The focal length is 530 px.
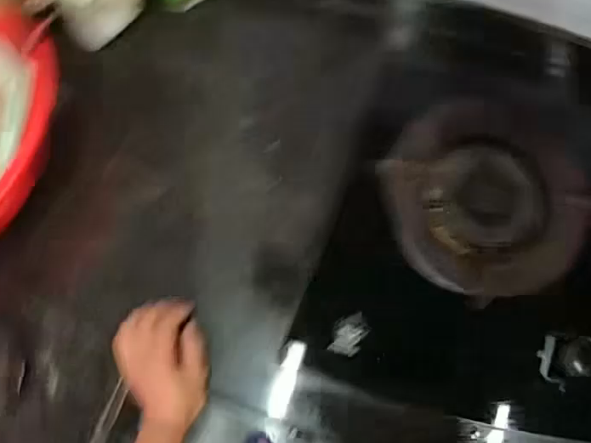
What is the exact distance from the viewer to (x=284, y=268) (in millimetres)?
588

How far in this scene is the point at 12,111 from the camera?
61.4 cm

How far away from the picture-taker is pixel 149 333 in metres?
0.537

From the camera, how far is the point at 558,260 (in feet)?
1.784

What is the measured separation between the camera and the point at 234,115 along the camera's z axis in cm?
68.0

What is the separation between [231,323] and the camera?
54.6 centimetres
